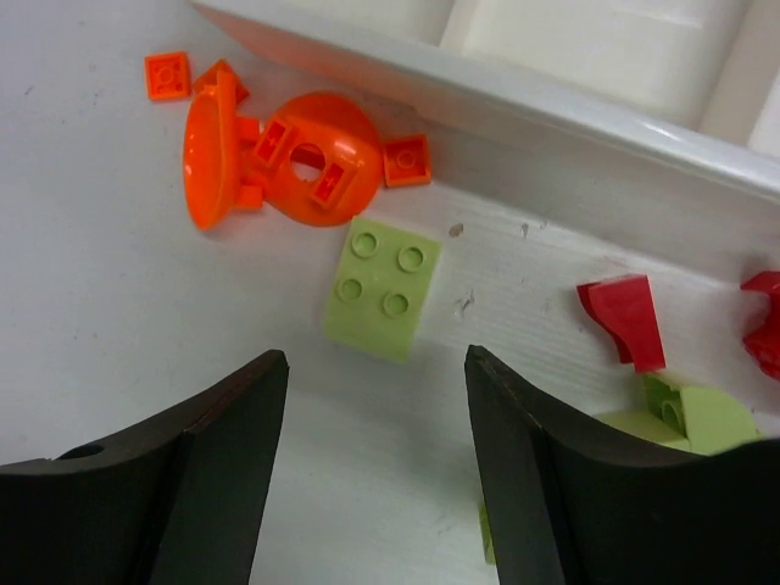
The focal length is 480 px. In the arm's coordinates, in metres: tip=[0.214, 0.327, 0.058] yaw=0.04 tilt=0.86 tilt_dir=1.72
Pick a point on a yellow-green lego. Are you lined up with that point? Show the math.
Yellow-green lego: pixel (388, 262)
Spot straight below the gripper: (384, 350)
Offset right in the image ≈ 0.002 m
Offset up in the image ≈ 0.031 m
Image right, in the arm's axes = (cos(yaw), sin(yaw)) = (cos(0.04), sin(0.04)) = (0.999, 0.040)
Image up, in the arm's axes = (-sin(yaw), cos(yaw)) = (-0.040, 0.999)
Move = offset right * image right + offset up * image up = 0.002 * (0.999, 0.040) + 0.031 * (-0.040, 0.999) = (0.001, 0.031) m
Target = tip + move = (0.214, 0.327) + (0.001, 0.031) = (0.215, 0.358) m
Distance to move = sqrt(0.001^2 + 0.031^2) = 0.031 m
Lined up (within 0.02 m)? 0.031 >= 0.02, so no
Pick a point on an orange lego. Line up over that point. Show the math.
Orange lego: pixel (166, 72)
Spot straight below the gripper: (384, 350)
Offset right in the image ≈ -0.084 m
Offset up in the image ≈ 0.105 m
Image right, in the arm's axes = (cos(yaw), sin(yaw)) = (cos(0.04), sin(0.04)) = (0.999, 0.040)
Image up, in the arm's axes = (-sin(yaw), cos(yaw)) = (-0.040, 0.999)
Move = offset right * image right + offset up * image up = -0.084 * (0.999, 0.040) + 0.105 * (-0.040, 0.999) = (-0.088, 0.102) m
Target = tip + move = (0.214, 0.327) + (-0.088, 0.102) = (0.126, 0.429) m
Distance to move = sqrt((-0.088)^2 + 0.102^2) = 0.135 m
Lined up before moving (within 0.02 m)? 0.135 >= 0.02, so no
